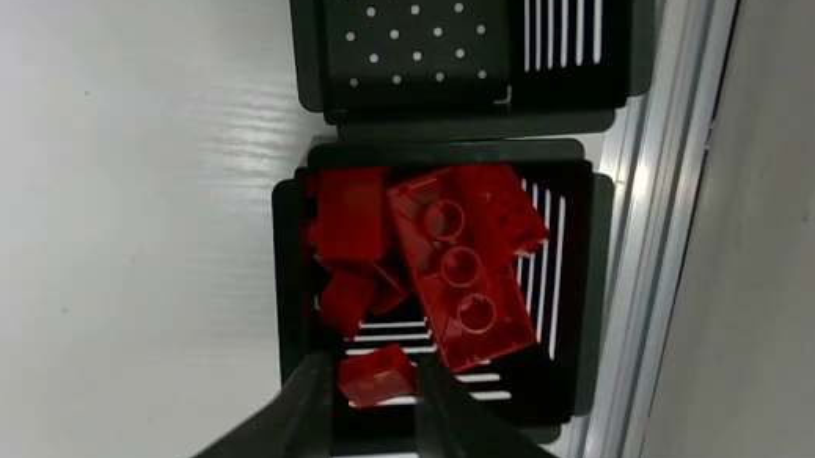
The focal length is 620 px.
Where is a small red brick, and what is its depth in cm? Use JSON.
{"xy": [376, 372], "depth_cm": 14.2}
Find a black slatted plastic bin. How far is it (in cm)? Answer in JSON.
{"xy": [586, 283], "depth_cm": 16.5}
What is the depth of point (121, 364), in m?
0.27
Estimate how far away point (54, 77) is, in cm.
23.5
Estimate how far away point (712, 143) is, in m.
0.28
